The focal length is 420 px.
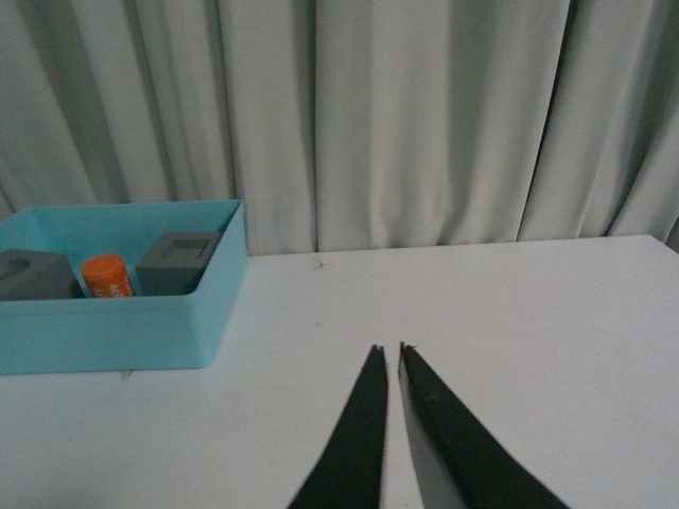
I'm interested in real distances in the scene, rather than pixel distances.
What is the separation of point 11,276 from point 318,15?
0.468 meters

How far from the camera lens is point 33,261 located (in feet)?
1.623

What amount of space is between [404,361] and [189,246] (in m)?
0.481

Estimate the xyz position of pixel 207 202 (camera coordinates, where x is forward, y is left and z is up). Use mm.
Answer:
(583, 183, 79)

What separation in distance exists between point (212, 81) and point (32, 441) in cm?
42.8

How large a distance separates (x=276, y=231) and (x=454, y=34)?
354 millimetres

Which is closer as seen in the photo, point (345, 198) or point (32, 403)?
point (32, 403)

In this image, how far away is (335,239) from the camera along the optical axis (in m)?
0.653

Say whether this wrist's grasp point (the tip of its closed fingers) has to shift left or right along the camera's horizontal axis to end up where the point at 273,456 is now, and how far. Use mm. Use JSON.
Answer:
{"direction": "left", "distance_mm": 66}

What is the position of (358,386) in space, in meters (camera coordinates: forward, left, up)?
(0.082, -0.003, -0.025)

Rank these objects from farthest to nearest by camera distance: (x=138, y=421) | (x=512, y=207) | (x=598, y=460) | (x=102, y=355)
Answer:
(x=512, y=207) > (x=102, y=355) > (x=138, y=421) > (x=598, y=460)

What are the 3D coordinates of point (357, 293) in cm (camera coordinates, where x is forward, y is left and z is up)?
(56.7, -2.3, -4.5)

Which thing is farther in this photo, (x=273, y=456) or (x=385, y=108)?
(x=385, y=108)

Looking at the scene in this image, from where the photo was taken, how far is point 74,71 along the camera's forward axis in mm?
514

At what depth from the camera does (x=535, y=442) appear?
0.371 metres

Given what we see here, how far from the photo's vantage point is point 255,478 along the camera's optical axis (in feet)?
1.142

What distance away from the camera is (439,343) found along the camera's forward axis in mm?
482

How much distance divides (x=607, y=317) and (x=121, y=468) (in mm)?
546

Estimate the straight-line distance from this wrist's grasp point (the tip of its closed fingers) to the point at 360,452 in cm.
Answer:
3.5

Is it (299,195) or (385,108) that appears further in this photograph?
(299,195)

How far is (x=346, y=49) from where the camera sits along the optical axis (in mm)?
488

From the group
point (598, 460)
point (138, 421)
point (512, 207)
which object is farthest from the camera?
point (512, 207)

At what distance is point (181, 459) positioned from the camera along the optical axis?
36.4cm

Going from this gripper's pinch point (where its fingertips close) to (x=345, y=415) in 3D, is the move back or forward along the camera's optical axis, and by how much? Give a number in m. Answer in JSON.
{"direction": "back", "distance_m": 0.025}

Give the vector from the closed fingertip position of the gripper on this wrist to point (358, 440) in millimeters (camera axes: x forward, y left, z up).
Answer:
(-32, 5, -7)

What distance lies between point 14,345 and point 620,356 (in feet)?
2.094

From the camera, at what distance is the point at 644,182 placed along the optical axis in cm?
61.4
